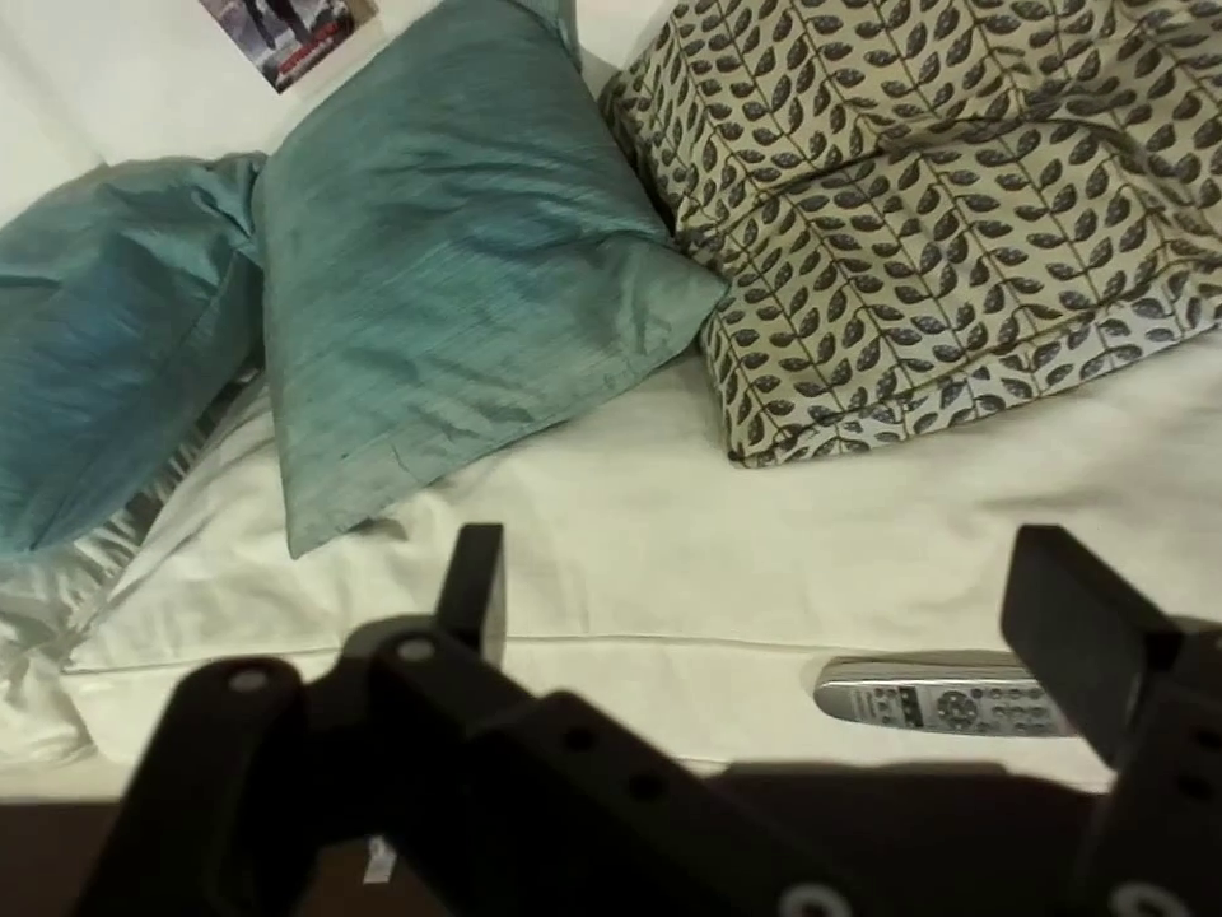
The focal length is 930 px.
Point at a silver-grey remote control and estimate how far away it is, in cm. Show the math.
Pixel: (932, 692)
Opposite edges: (942, 731), (948, 652)
Size in the image = sqrt((948 - 942)^2 + (731 - 652)^2) = 79 px
Physical size: about 4.8 cm
Distance from the camera = focal length * physical size / size in the image = 930 * 4.8 / 79 = 56.5 cm
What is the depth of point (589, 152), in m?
0.713
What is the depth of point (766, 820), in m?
0.078
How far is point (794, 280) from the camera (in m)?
0.622
